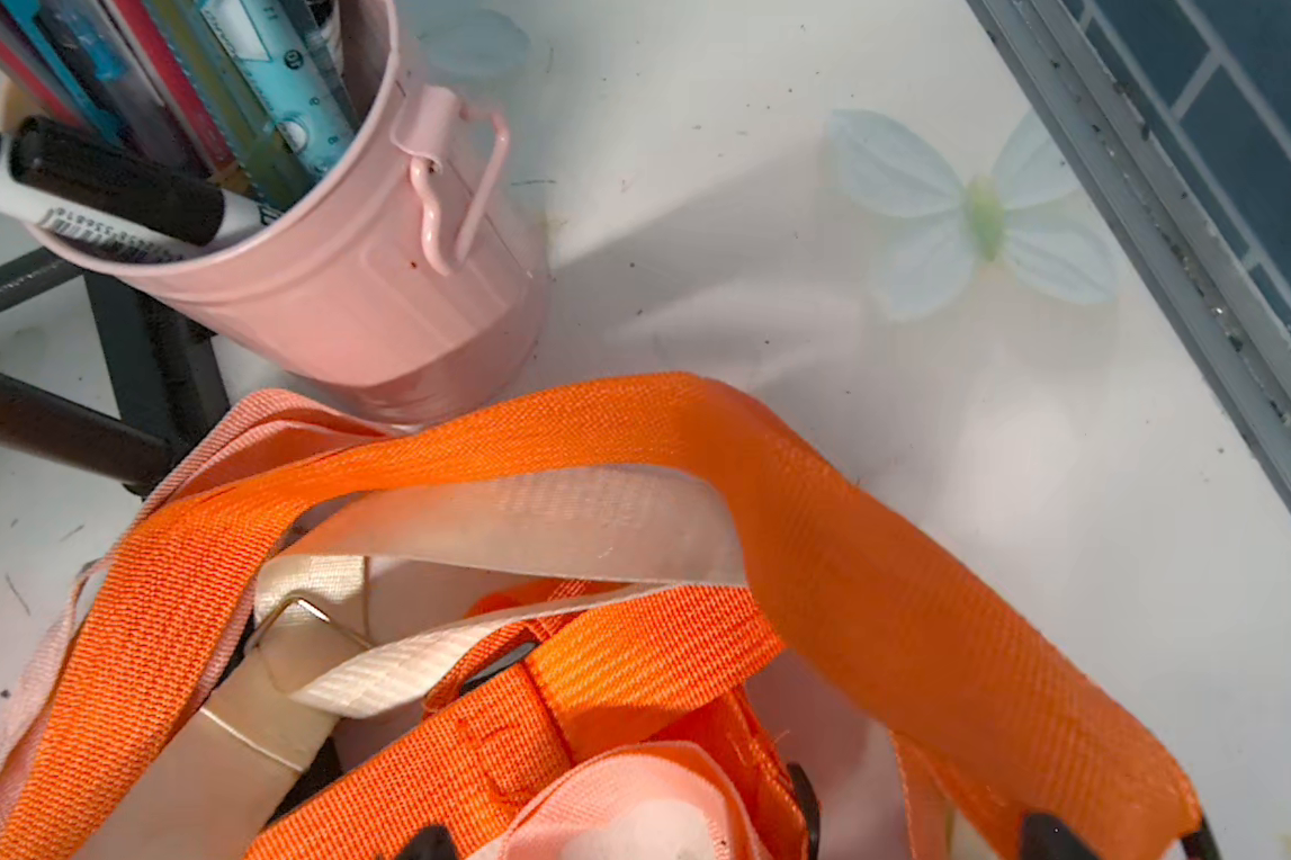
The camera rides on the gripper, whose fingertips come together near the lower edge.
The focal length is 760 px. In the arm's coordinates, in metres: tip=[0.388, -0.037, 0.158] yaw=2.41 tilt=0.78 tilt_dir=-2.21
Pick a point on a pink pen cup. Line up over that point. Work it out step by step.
Pink pen cup: at (387, 288)
Spot straight below the gripper: (756, 764)
Error right in the picture ≈ -0.094 m
Error up in the picture ≈ 0.108 m
Picture right, in the arm's axes = (cos(yaw), sin(yaw)) = (cos(2.41), sin(2.41)) = (-0.744, 0.668)
Picture up, in the arm's axes = (-sin(yaw), cos(yaw)) = (-0.668, -0.744)
Move = error right × picture right + error up × picture up = -0.094 × (-0.744, 0.668) + 0.108 × (-0.668, -0.744) = (-0.002, -0.143) m
New position = tip + move = (0.388, -0.037) + (-0.002, -0.143) = (0.386, -0.180) m
Distance to move = √((-0.002)² + (-0.143)²) = 0.143 m
Already lined up (within 0.02 m)? 0.143 ≥ 0.02, so no
